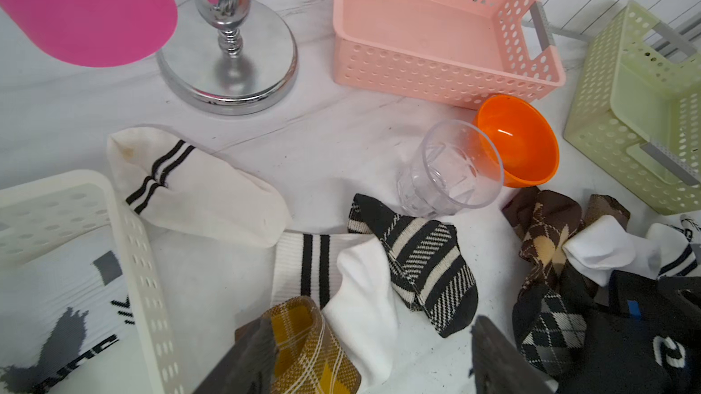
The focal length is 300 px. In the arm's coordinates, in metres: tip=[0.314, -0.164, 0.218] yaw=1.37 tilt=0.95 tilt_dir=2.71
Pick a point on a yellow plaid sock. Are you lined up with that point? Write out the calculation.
Yellow plaid sock: at (312, 359)
Spot straight below the gripper: (297, 318)
Offset right in the picture ≈ 0.008 m
Offset up in the picture ≈ -0.023 m
Picture right, in the arm's axes = (cos(yaw), sin(yaw)) = (cos(1.37), sin(1.37)) = (0.199, 0.980)
Picture up, in the arm's axes = (-sin(yaw), cos(yaw)) = (-0.980, 0.199)
Move = offset right × picture right + offset up × picture up = 0.008 × (0.199, 0.980) + (-0.023) × (-0.980, 0.199) = (0.024, 0.003) m
Goal = tip + move = (0.314, -0.164) + (0.024, 0.003) = (0.338, -0.161) m
Length of the move = √(0.024² + 0.003²) = 0.024 m
Lined up (within 0.02 m)? 0.024 ≥ 0.02, so no
